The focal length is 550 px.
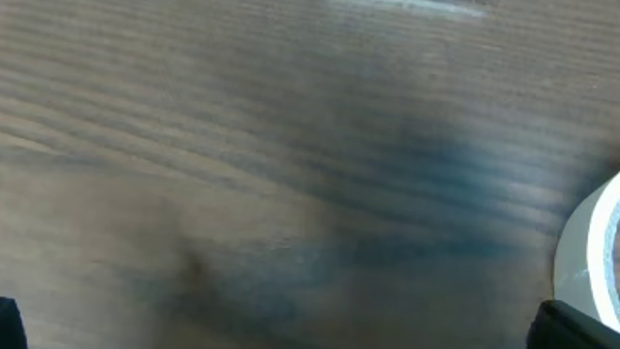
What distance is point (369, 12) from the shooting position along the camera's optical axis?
22.1cm

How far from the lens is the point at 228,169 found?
193mm

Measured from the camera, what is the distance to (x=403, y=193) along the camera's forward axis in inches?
7.49

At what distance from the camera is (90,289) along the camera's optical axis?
0.176 meters

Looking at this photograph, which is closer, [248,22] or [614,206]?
[614,206]

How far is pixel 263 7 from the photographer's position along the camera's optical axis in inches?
8.71

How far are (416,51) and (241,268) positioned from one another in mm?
107

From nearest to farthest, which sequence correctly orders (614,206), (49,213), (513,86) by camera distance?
(614,206), (49,213), (513,86)

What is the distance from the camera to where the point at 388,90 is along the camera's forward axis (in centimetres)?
20.6

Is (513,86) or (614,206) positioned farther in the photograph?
(513,86)

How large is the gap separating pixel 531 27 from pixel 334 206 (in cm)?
10.9

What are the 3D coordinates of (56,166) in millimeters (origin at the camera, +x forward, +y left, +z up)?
(192, 92, 3)

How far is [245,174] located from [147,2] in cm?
9.0

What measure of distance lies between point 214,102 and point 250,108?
1.4 cm

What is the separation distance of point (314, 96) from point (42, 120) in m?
0.103

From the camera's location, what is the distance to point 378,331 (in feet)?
0.566

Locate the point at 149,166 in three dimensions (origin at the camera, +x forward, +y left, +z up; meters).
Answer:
(0.193, 0.058, 0.003)

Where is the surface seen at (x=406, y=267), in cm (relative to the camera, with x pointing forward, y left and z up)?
(18.0, -3.0, -2.9)

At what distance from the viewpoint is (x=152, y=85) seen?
20.6 cm

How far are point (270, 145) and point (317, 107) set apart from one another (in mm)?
23

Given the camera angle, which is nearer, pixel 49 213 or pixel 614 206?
pixel 614 206

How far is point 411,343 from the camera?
0.563 ft

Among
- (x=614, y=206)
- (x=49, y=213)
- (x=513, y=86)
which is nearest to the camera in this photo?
(x=614, y=206)
